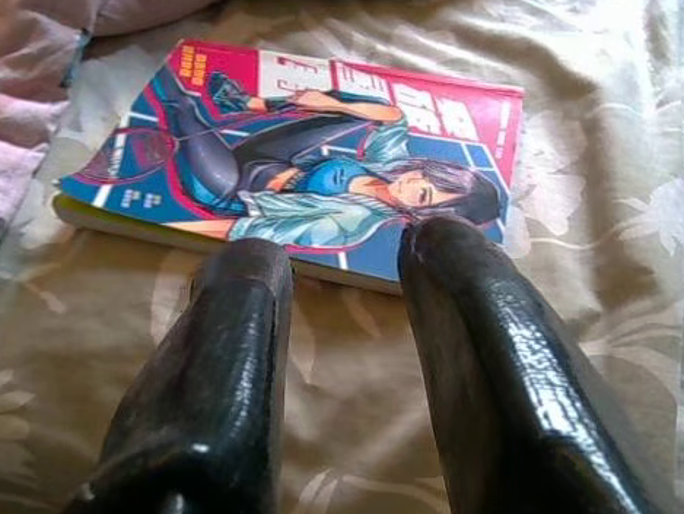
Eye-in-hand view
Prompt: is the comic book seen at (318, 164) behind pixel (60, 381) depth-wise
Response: yes

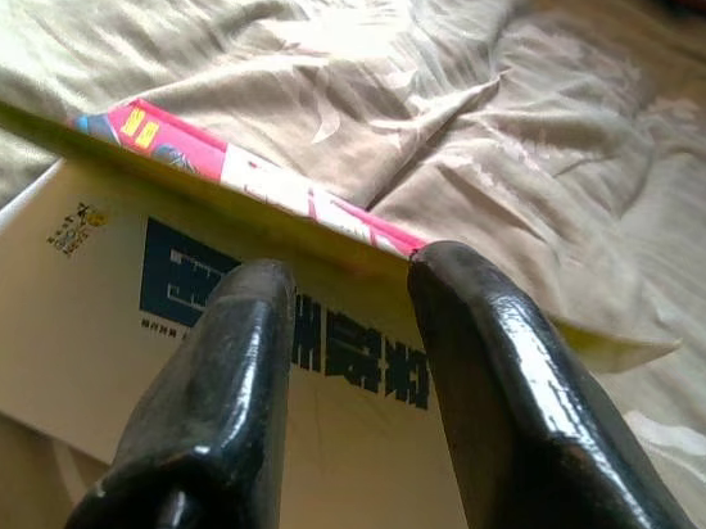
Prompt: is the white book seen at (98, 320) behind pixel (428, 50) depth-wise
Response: no

